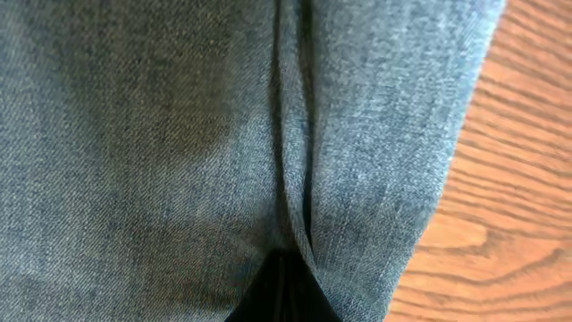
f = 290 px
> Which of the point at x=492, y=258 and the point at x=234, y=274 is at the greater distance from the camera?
the point at x=492, y=258
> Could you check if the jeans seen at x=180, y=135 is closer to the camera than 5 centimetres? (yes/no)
no
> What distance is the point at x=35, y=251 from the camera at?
8.9 centimetres
